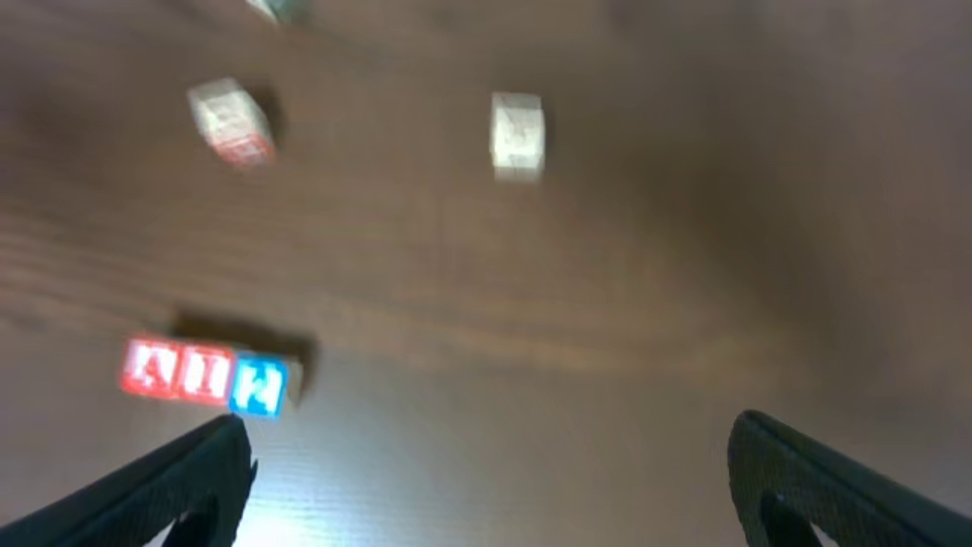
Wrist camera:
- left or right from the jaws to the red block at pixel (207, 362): Left.
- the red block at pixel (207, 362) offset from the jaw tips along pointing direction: 16 cm.
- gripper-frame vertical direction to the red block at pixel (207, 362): Down.
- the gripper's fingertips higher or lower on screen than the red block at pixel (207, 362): Lower.
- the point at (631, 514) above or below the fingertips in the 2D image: Below.
